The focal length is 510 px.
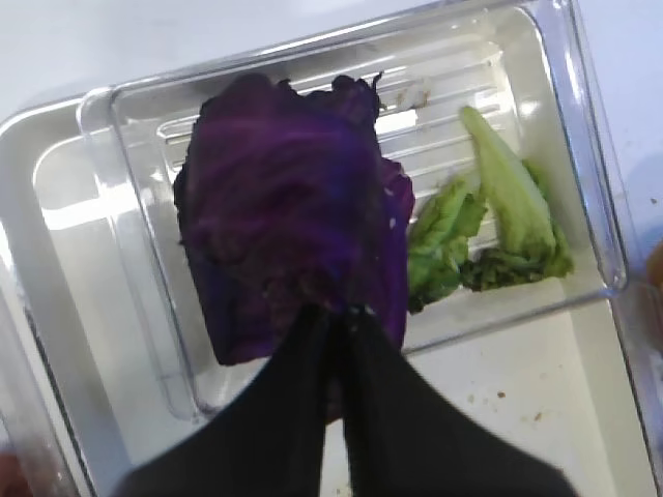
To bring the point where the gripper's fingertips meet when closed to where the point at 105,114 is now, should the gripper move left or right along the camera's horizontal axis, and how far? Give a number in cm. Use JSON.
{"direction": "left", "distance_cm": 8.5}

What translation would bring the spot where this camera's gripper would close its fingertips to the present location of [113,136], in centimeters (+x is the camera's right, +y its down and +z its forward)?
(-9.3, -6.5, 9.4)

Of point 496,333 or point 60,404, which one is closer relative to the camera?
point 60,404

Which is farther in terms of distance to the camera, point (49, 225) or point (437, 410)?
point (49, 225)

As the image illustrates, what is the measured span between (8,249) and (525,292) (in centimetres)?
24.9

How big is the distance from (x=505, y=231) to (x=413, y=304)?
58mm

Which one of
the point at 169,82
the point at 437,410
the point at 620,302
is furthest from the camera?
the point at 620,302

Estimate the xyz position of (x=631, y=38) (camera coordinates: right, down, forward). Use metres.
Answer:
(0.153, -0.096, 0.263)

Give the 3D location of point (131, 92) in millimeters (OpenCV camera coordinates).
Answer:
(-76, -50, 193)

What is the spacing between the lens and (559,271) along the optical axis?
245mm

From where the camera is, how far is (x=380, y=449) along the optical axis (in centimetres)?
6.2

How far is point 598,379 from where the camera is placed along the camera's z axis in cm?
26.7

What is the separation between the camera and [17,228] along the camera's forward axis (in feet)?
0.754

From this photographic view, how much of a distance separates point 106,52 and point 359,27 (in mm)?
115

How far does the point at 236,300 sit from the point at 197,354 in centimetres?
2.8

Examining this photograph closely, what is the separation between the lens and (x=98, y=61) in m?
0.230

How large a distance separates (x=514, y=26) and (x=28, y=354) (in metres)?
0.276

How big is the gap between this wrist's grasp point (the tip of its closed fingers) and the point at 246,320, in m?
0.114

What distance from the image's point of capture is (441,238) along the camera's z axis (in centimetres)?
24.0

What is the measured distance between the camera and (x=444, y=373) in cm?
26.1

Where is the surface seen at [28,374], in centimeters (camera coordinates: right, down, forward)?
(-14.0, 6.9, 23.5)

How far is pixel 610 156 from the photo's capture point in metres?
0.262

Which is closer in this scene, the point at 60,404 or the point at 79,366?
the point at 60,404

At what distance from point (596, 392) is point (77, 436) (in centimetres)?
25.3

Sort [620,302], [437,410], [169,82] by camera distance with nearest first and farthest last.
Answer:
[437,410] < [169,82] < [620,302]

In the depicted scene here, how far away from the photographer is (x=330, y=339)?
0.351 feet

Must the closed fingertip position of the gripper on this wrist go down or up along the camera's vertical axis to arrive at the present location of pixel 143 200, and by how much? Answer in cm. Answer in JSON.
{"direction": "up", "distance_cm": 3.9}
